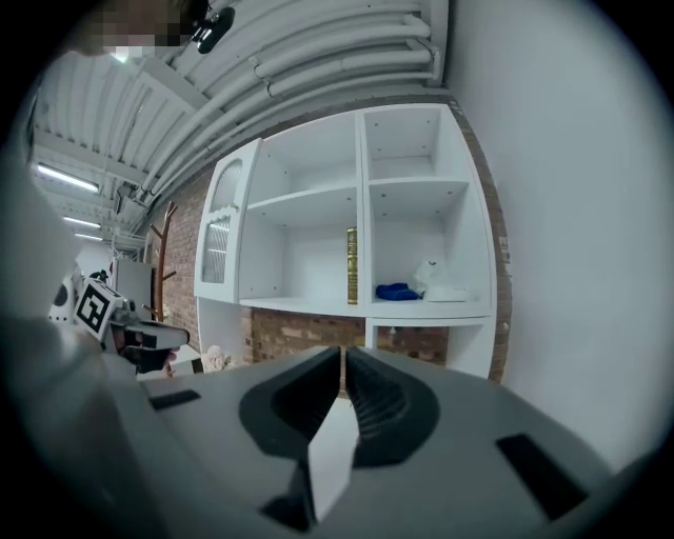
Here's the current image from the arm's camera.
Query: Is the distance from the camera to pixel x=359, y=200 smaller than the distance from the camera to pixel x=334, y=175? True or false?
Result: True.
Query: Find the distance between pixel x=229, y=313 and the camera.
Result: Looks like 674 mm.
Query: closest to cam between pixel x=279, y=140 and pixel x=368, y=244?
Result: Pixel x=368, y=244, by the look of it.
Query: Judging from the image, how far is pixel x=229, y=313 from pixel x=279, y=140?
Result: Roughly 812 mm.
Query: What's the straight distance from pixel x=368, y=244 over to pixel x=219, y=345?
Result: Around 796 mm.
